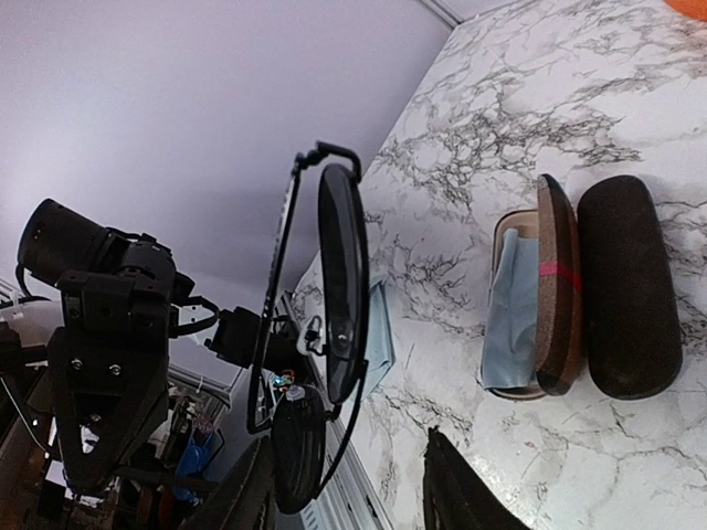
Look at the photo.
### Pixel [228, 438] is further than pixel [431, 158] by how much? No need to be exact. Answer in a sentence.
The depth gap between pixel [431, 158] and the farther pixel [228, 438] is 18 cm.

### Pixel [254, 85] is further than pixel [500, 380] by how much? No need to be exact. Answer in a sentence.
The depth gap between pixel [500, 380] and the farther pixel [254, 85] is 44 cm.

### Pixel [147, 24] is further than pixel [633, 54] by how much? No need to be exact. Answer in a sentence.
The depth gap between pixel [633, 54] and the farther pixel [147, 24] is 31 cm.

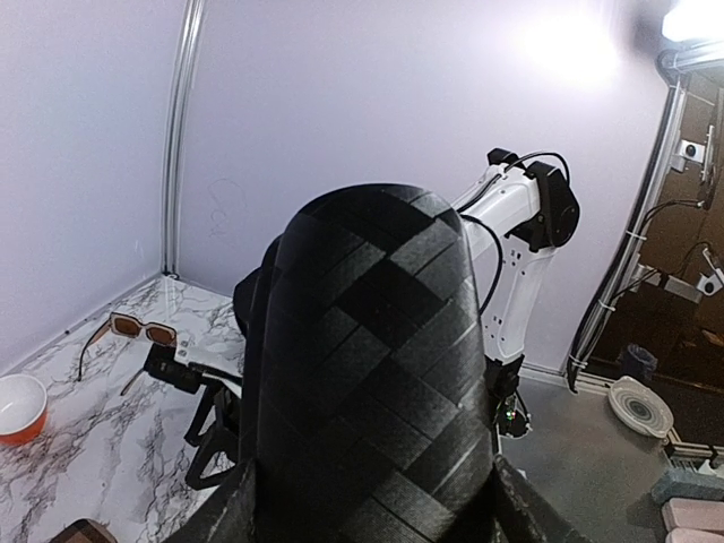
### Pixel [658, 330] is further than pixel [326, 45] by how much? No need to be exact. Answer in a sentence.
The depth gap between pixel [326, 45] and the farther pixel [658, 330] is 146 cm.

### Pixel [454, 127] is further than pixel [50, 407] by how much? No need to be exact. Answer in a sentence.
The depth gap between pixel [50, 407] and the farther pixel [454, 127] is 26 cm.

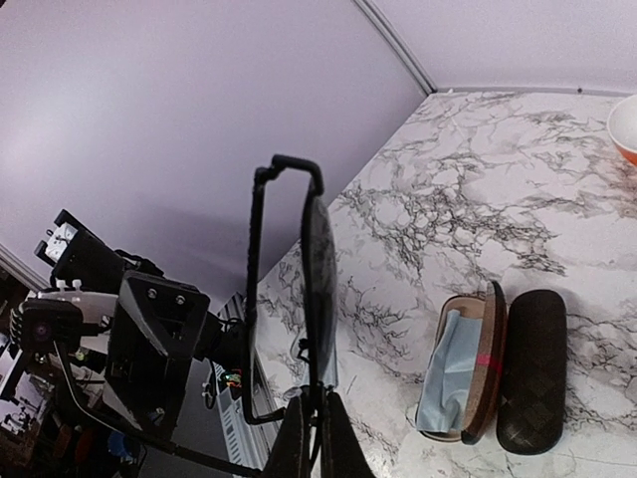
### Pixel [39, 207] is further than pixel [540, 243] by how much? No need to be exact. Answer in a sentence.
The depth gap between pixel [540, 243] and the farther pixel [39, 207] is 26 cm.

### Pixel [384, 220] is further than pixel [477, 236] by how much? No need to be exact. Answer in a sentence.
The depth gap between pixel [477, 236] and the farther pixel [384, 220] is 17 cm.

